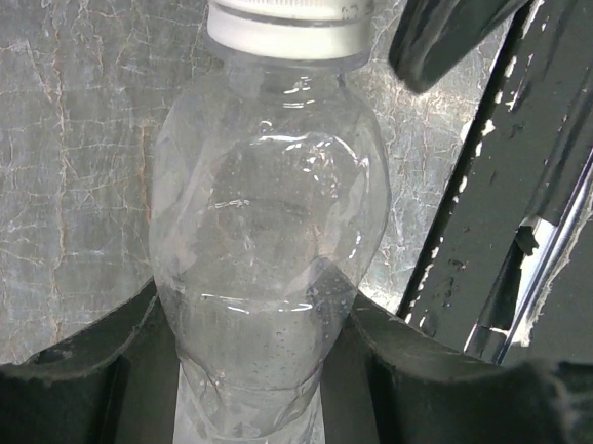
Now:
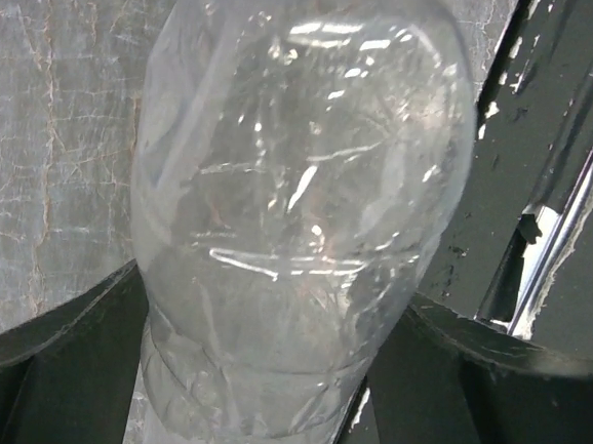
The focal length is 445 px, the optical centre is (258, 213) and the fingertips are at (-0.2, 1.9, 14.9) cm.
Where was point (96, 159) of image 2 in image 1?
[108, 185]
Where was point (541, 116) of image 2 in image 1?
[536, 132]
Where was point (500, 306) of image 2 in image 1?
[499, 314]
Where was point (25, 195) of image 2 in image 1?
[41, 221]
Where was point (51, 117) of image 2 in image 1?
[63, 146]
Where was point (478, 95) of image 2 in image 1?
[474, 114]
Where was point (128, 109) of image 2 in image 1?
[136, 137]
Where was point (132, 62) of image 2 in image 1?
[138, 91]
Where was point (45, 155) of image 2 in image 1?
[59, 183]
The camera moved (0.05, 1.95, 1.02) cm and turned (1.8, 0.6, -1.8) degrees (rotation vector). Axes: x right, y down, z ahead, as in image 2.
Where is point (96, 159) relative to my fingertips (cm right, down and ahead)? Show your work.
Same point in image 1: (108, 185)
Lens distortion: small
Corrected for the turn = (108, 185) rotated by (-1.8, -0.6, 1.8) degrees = (104, 194)
Disparity in y = 194 - 159 = 35 px
Pixels from centre = 194 - 213 = -19 px
Depth = (focal length × move down - pixels from centre × move ahead) / disparity = (445 × 1.95 - (-19) × 1.02) / 35 = (867.75 - (-19.38)) / 35 = 887.13 / 35 = 25.3 cm
Right of the camera = (x - centre x) × depth / focal length = (96 - 258) × 25.3 / 445 = -9.2 cm
Down from the camera = (y - centre y) × depth / focal length = (159 - 213) × 25.3 / 445 = -3.1 cm
Offset = (right, down, depth) - fingertips = (-9.2, -3.1, 25.3) - (-0.2, 1.9, 14.9) = (-9.0, -5.0, 10.4) cm
Between the fingers? no
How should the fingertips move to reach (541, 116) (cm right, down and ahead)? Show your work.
Same point in image 1: (536, 132)
Lens distortion: small
Corrected for the turn = (536, 132) rotated by (-1.8, -0.6, 1.8) degrees = (530, 155)
Disparity in y = 155 - 116 = 39 px
Pixels from centre = 155 - 213 = -58 px
Depth = (focal length × move down - pixels from centre × move ahead) / disparity = (445 × 1.95 - (-58) × 1.02) / 39 = (867.75 - (-59.16)) / 39 = 926.91 / 39 = 23.8 cm
Right of the camera ≈ 15.3 cm
Down from the camera ≈ -5.3 cm
Offset = (right, down, depth) - fingertips = (15.3, -5.3, 23.8) - (-0.2, 1.9, 14.9) = (15.5, -7.2, 8.9) cm
Between the fingers? no
